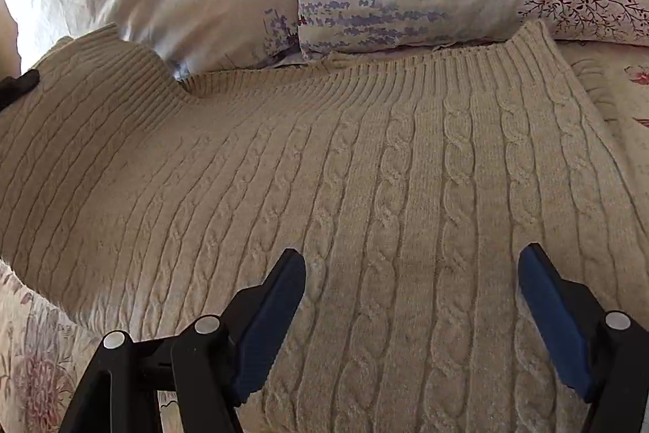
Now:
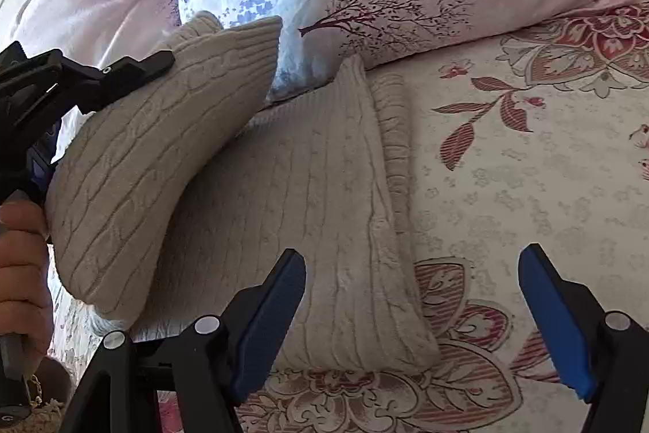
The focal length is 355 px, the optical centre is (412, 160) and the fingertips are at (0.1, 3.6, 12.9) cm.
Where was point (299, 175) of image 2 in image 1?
[492, 169]
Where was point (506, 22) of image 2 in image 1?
out of view
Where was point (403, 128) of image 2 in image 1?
[622, 136]
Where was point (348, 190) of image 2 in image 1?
[575, 206]
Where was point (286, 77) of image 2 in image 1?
[437, 18]
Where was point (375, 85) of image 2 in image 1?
[577, 68]
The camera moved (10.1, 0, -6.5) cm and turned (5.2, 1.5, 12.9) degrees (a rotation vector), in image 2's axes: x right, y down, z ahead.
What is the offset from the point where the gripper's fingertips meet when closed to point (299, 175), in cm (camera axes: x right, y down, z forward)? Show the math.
Same point in image 1: (492, 169)
Lens distortion: small
Corrected for the turn = (492, 169) rotated by (-5.2, -1.5, -12.9) degrees = (486, 184)
Shift in x = 486 - 299 = 187 px
Pixels from centre = 486 - 412 = 74 px
Depth = (focal length * move right - pixels from centre * move ahead) / shift = (355 * 10.1 - 74 * (-6.5)) / 187 = (3585.5 - (-481)) / 187 = 4066.5 / 187 = 21.7 cm
Right of the camera ~ -7.2 cm
Down from the camera ~ 0.9 cm
Offset = (right, down, depth) - fingertips = (-7.2, 0.9, 21.7) - (0.1, 3.6, 12.9) = (-7.3, -2.7, 8.8) cm
Between the fingers? no
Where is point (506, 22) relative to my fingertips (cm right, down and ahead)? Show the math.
Same point in image 1: out of view, so can't triangulate
Estimated depth ~ 25.5 cm
Right of the camera ~ 7.3 cm
Down from the camera ~ -10.8 cm
Offset = (right, down, depth) - fingertips = (7.3, -10.8, 25.5) - (0.1, 3.6, 12.9) = (7.2, -14.4, 12.6) cm
Between the fingers? no
